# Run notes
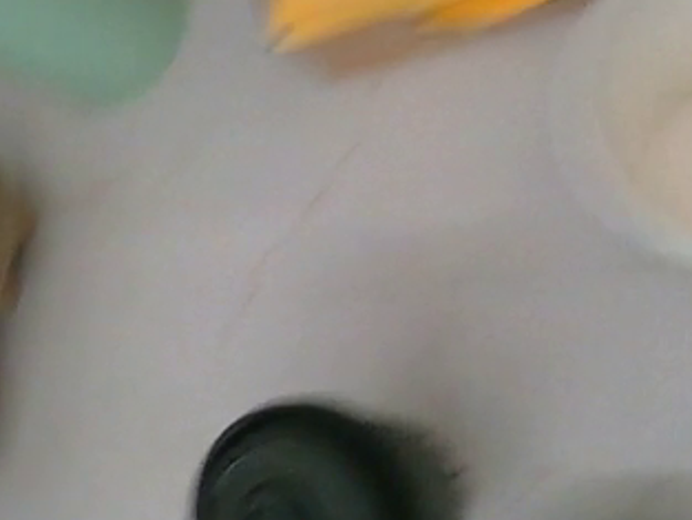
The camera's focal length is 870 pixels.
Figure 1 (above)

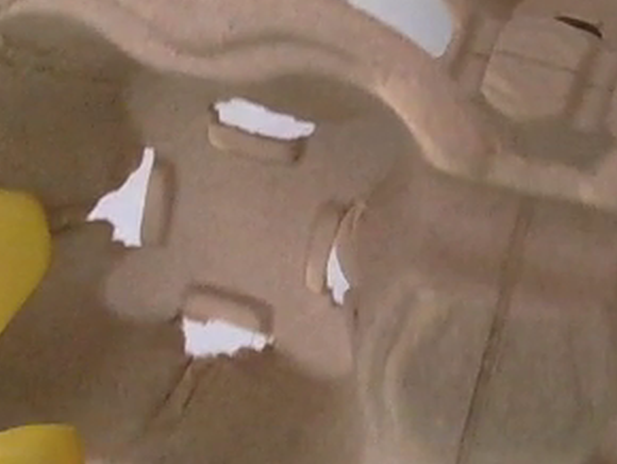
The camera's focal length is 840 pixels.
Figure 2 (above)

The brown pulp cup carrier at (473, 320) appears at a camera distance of 4.8 in.
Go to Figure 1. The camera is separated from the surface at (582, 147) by 15.0 in.
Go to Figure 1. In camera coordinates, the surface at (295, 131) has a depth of 17.2 in.
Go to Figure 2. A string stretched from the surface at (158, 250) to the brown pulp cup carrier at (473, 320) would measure 3.1 in.
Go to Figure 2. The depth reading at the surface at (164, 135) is 6.7 in.
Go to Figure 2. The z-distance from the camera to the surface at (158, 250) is 7.0 in.
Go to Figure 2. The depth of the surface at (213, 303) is 6.9 in.
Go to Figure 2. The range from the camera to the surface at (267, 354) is 6.9 in.
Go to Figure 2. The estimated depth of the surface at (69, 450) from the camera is 3.7 in.
